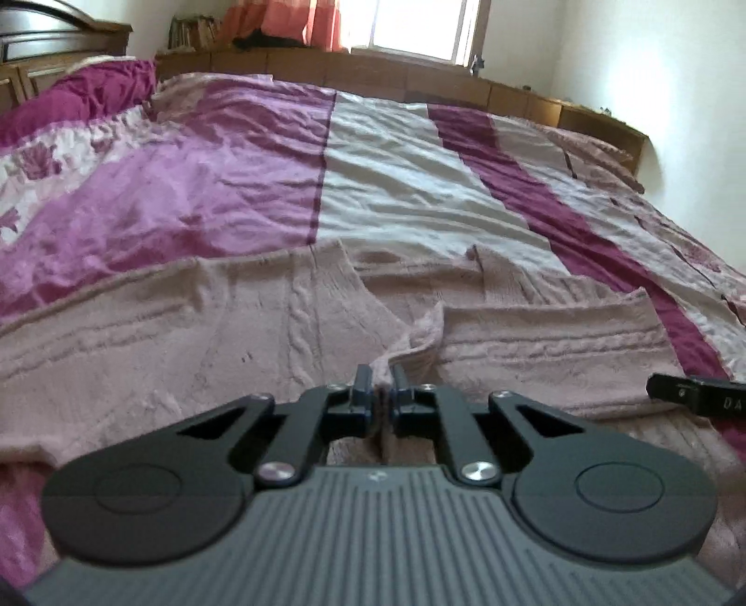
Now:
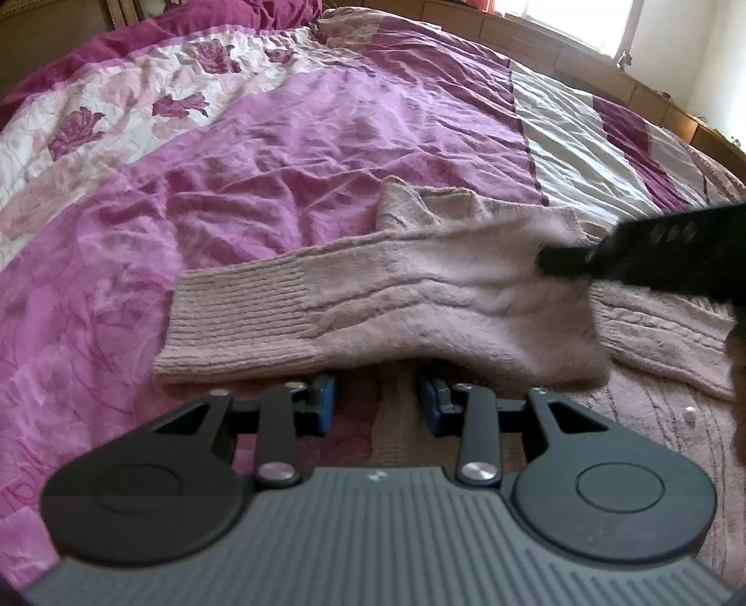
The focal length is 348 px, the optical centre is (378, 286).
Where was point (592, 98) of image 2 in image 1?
[428, 108]
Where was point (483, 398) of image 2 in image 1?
on the gripper
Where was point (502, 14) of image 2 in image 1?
[348, 49]
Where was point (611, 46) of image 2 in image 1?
[462, 55]
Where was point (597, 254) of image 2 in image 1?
moved
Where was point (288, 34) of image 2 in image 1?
[119, 118]
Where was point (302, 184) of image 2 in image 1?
[55, 293]
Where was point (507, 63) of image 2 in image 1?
[333, 97]
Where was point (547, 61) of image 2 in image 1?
[397, 85]
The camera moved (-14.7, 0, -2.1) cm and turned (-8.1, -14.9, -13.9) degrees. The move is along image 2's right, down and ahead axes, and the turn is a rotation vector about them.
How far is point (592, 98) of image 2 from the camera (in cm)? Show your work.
In image 1: (428, 108)
Lens distortion: too large to triangulate
Depth by eye ≈ 80.0 cm
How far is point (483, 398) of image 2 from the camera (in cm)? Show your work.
In image 1: it moves with the camera, so can't triangulate
Depth by eye ≈ 9.1 cm
